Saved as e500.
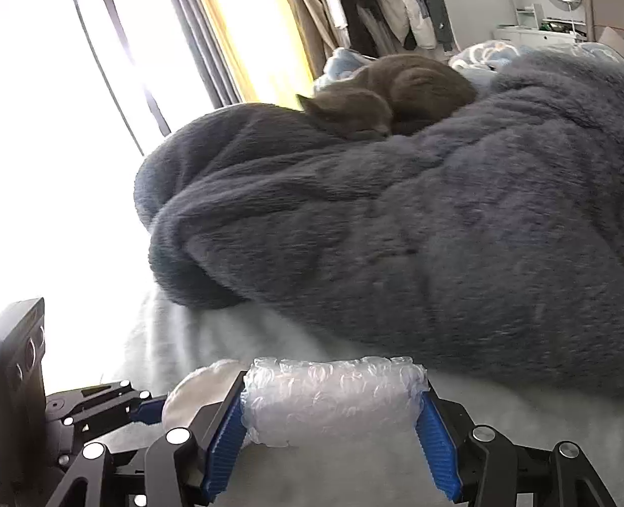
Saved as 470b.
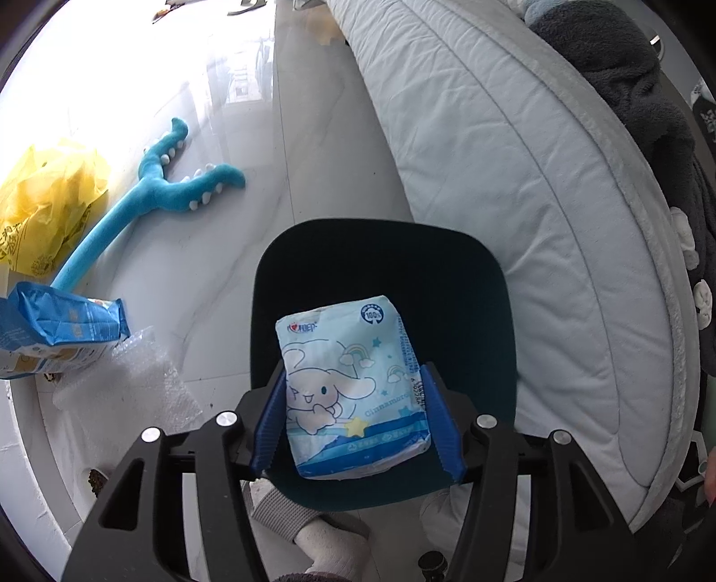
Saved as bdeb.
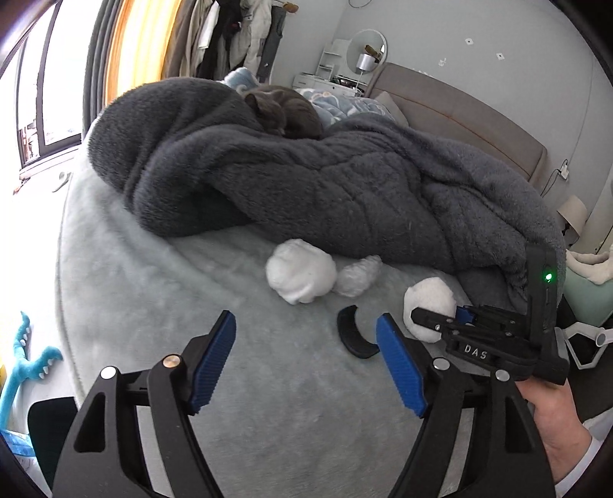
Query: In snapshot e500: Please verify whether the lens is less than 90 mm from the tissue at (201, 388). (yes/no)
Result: No.
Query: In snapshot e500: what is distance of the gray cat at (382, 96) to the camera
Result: 364 mm.
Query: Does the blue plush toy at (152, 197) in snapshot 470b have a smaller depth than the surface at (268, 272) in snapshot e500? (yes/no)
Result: No.
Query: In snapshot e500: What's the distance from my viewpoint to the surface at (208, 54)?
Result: 1429 mm.
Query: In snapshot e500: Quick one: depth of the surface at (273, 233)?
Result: 210 mm.
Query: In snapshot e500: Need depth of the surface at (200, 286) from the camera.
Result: 278 mm.
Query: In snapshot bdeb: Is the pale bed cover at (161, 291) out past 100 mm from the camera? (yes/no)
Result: Yes.
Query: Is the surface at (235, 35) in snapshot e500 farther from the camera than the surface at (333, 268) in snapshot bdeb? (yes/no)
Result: Yes.
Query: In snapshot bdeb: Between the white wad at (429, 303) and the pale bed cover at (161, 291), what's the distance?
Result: 258 mm.
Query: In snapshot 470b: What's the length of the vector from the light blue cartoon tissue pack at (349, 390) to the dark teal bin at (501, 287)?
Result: 192 mm.
